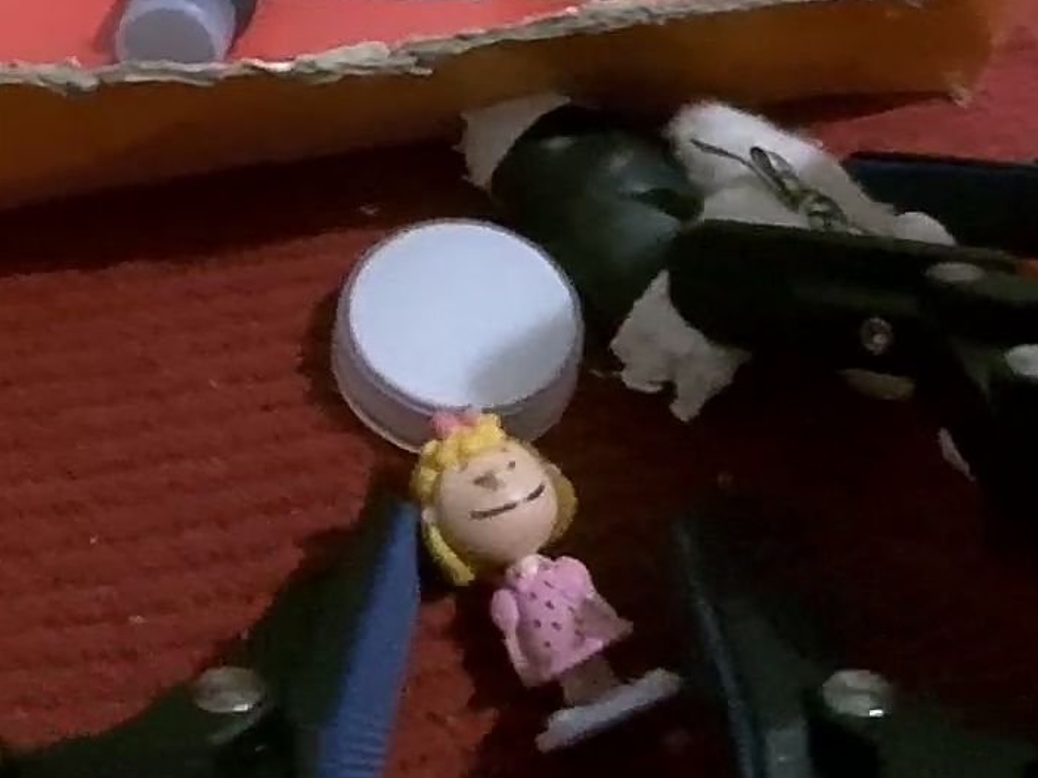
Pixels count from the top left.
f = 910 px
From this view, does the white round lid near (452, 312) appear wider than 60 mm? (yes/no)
No
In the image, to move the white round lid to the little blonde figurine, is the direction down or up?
Down
